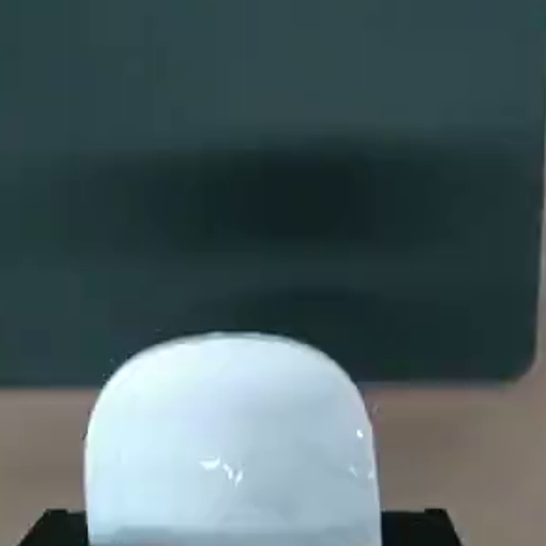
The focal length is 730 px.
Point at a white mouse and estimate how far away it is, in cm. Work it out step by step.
Position in the image: (234, 505)
Edges: (90, 541), (380, 541)
Size in pixels = 380 - 90 = 290 px
Physical size ~ 5.2 cm
Distance = focal length * physical size / size in pixels = 730 * 5.2 / 290 = 13.1 cm
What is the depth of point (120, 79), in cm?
21.3
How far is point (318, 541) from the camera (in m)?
0.127
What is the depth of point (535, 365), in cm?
23.2
